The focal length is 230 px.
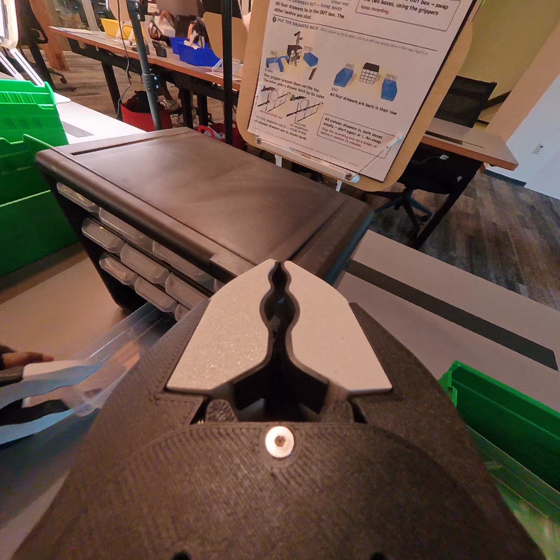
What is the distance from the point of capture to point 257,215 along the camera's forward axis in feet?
0.606

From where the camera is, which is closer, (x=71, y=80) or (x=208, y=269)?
(x=208, y=269)

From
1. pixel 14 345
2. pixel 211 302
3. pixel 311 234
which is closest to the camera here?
pixel 211 302

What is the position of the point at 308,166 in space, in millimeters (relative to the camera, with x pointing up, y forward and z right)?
(214, 444, 54)

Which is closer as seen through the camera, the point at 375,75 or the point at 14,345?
the point at 14,345

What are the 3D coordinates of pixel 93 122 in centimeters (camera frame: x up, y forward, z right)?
(51.3, 76.6, -60.7)

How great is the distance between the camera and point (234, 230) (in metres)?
0.167

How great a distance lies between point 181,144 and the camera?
0.818ft

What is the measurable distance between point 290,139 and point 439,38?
237 mm

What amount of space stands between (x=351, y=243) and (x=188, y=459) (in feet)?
0.573

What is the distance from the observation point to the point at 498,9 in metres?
3.874

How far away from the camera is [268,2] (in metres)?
0.375

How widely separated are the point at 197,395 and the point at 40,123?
0.836 meters

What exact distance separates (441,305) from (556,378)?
0.637ft

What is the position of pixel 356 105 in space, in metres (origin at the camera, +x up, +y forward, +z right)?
(0.280, 0.377, 0.123)

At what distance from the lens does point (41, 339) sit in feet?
0.982

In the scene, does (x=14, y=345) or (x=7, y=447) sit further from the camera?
(x=14, y=345)

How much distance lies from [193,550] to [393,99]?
484mm

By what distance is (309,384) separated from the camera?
0.069m

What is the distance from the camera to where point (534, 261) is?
202.9 cm

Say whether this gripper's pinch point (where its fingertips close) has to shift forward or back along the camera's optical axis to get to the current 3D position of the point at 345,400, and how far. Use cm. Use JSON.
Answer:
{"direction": "back", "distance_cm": 8.2}

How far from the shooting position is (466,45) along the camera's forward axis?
0.994 feet

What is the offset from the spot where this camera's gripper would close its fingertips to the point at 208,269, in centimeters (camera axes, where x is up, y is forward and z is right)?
(-0.1, 0.7, -4.6)

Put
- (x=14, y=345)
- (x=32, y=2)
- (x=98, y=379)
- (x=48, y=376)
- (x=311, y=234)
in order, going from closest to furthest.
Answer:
(x=311, y=234) < (x=48, y=376) < (x=98, y=379) < (x=14, y=345) < (x=32, y=2)

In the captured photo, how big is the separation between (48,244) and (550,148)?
5.015 metres

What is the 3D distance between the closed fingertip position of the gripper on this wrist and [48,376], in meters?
0.228

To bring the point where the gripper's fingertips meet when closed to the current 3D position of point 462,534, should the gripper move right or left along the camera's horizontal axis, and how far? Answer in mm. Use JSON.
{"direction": "right", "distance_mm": 30}
